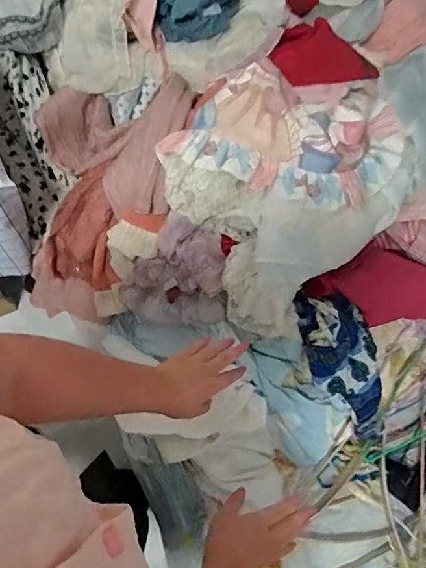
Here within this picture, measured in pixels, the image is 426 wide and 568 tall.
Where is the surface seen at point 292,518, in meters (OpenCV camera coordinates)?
(0.098, 0.291, 0.559)

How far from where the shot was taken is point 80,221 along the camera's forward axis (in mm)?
820

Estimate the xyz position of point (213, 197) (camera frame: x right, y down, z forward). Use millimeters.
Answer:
(2, -136, 732)

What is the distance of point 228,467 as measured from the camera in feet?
2.379

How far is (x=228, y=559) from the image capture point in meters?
0.485

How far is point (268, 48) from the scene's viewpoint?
2.639 ft

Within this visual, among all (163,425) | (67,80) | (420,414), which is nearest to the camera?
(163,425)

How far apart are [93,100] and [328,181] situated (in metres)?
0.430

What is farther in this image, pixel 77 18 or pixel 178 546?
pixel 178 546

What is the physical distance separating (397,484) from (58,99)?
2.925 feet

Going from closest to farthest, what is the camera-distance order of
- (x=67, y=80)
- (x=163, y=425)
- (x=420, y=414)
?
(x=163, y=425) → (x=67, y=80) → (x=420, y=414)

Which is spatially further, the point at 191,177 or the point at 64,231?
the point at 64,231

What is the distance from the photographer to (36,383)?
0.373 m

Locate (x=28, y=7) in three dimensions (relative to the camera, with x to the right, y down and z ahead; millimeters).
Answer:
(-314, -471, 801)

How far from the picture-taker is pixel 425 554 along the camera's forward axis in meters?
0.743

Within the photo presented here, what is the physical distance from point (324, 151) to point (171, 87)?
27.9 centimetres

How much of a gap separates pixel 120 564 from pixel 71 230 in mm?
642

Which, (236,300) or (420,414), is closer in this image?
(236,300)

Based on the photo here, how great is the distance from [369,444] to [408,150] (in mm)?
521

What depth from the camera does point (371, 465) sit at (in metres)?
0.823

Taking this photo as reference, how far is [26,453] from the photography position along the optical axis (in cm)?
26.9

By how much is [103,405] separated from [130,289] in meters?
0.358

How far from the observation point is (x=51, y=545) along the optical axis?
230mm
